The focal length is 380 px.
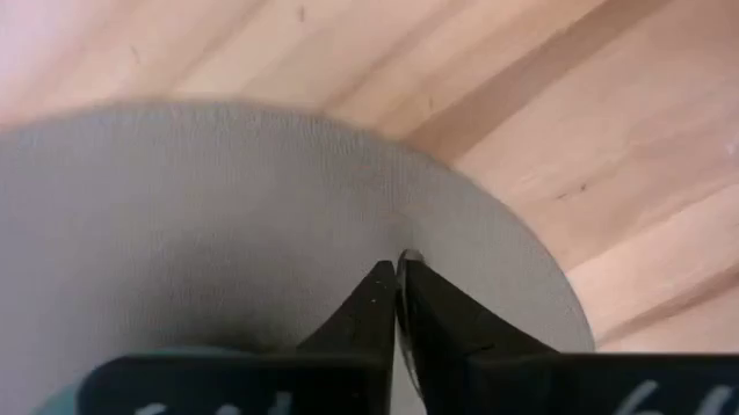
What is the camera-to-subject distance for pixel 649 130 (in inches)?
5.54

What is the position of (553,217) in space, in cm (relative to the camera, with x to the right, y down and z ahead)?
(7.5, 0.4, 15.3)

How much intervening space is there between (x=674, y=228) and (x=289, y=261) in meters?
0.161

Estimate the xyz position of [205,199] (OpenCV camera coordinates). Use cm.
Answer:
(-6.4, -0.3, 14.6)

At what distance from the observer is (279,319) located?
0.168 metres

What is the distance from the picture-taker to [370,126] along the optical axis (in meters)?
0.137

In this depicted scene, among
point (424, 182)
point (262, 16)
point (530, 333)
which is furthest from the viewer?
point (530, 333)

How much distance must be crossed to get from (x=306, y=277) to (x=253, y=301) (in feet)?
0.089

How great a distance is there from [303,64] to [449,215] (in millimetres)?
78

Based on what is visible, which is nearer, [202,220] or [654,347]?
[202,220]

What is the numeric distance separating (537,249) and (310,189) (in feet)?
0.319

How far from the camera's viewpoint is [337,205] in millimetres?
148

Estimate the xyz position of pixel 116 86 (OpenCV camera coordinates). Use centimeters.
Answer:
(-8.8, -4.2, 13.1)

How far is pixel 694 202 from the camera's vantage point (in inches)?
5.99

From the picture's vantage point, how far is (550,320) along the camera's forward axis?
0.171 m

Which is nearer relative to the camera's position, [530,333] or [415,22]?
[415,22]

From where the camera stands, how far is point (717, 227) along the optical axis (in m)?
0.157

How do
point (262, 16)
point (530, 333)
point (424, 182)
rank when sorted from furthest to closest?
point (530, 333) > point (424, 182) > point (262, 16)

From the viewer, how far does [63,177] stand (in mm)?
142

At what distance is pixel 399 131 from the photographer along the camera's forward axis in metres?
0.138

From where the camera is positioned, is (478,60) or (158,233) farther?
(158,233)

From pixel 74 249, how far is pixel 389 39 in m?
0.150

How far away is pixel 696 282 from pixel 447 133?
13.5cm
